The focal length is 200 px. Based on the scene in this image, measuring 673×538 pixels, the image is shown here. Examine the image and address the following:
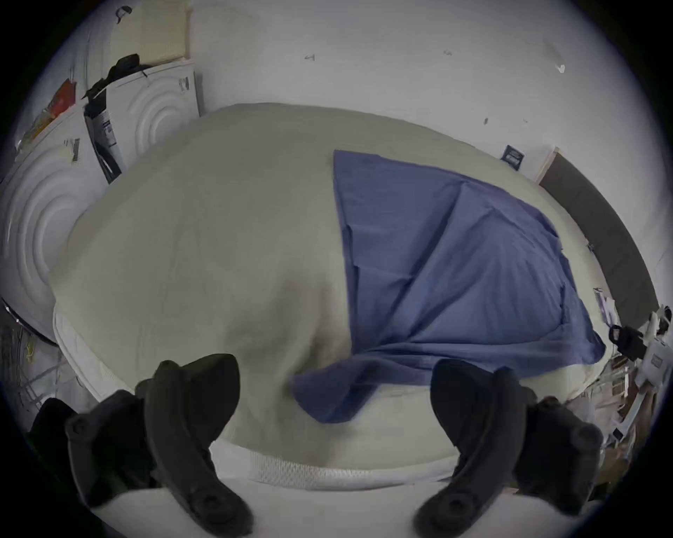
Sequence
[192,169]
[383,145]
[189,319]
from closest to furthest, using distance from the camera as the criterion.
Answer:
[189,319], [192,169], [383,145]

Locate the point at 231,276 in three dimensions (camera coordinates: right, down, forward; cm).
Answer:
(-10.9, 0.7, 18.6)

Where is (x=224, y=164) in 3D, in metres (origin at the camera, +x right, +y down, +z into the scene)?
(-0.218, -0.205, 0.312)

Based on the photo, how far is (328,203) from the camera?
264 millimetres

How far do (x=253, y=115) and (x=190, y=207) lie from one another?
0.617m

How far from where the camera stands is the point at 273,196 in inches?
10.28

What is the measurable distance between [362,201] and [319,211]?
0.068 m

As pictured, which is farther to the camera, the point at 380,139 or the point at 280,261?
the point at 380,139

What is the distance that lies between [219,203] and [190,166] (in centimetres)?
20.1

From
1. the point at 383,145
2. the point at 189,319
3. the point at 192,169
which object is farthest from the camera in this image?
the point at 383,145

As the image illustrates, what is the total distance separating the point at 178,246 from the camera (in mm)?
199

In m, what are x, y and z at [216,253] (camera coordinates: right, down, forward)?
(-0.136, -0.019, 0.199)

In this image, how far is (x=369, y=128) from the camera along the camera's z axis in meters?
0.539

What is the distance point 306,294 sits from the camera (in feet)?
0.614

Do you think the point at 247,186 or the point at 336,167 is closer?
the point at 247,186

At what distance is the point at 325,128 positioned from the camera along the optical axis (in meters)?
0.482

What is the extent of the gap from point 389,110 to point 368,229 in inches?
37.75

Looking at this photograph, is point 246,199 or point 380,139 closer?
point 246,199

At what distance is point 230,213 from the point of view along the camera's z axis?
23.5 cm

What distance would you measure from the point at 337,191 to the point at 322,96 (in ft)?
2.917

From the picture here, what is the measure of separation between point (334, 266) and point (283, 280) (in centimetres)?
5.5

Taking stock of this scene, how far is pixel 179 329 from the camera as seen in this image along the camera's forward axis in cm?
15.1

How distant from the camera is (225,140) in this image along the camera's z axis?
392mm
